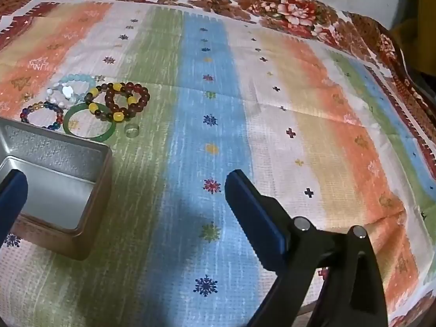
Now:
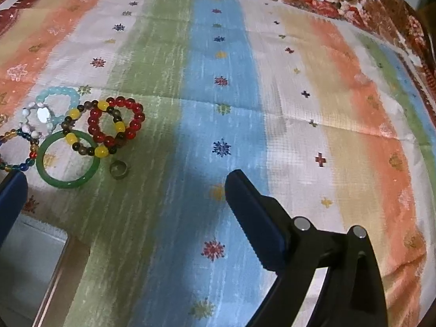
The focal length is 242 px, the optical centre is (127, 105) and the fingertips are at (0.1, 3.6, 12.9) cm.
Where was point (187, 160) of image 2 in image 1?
[185, 127]
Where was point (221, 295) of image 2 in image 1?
[224, 221]
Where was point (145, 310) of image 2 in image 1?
[163, 234]
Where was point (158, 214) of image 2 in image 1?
[165, 162]
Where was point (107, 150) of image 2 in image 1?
[123, 115]
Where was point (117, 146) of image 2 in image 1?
[129, 116]
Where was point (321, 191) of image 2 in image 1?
[294, 155]
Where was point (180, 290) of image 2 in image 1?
[190, 216]
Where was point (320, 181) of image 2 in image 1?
[292, 148]
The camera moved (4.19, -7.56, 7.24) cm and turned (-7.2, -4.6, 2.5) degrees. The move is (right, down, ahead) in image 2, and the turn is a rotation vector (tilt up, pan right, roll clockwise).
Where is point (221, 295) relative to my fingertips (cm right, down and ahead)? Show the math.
Match in image 1: (224, 221)
Lens distortion: too large to triangulate
Estimated depth ~ 15.0 cm
Right of the camera ~ 8.2 cm
Down from the camera ~ 16.6 cm
Offset = (right, down, depth) - fingertips = (8.2, 16.6, 15.0) - (0.1, 3.6, 12.9) = (8.1, 13.0, 2.1) cm
If I closed now, would that point be between the fingertips? no
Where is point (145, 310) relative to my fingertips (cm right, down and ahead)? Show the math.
Match in image 1: (163, 234)
Lens distortion: too large to triangulate
Estimated depth ~ 14.9 cm
Right of the camera ~ 1.5 cm
Down from the camera ~ 17.3 cm
Offset = (right, down, depth) - fingertips = (1.5, 17.3, 14.9) - (0.1, 3.6, 12.9) = (1.4, 13.7, 2.0) cm
If I closed now, would that point be between the fingertips? no
